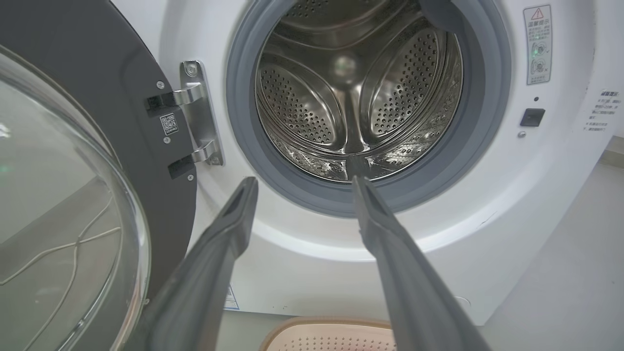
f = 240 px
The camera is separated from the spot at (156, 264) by 278 mm.
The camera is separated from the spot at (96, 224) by 221 mm.
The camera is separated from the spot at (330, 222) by 401 mm.
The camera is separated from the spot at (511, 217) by 336 mm.
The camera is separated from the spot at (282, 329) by 399 mm.
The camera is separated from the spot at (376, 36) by 583 mm.
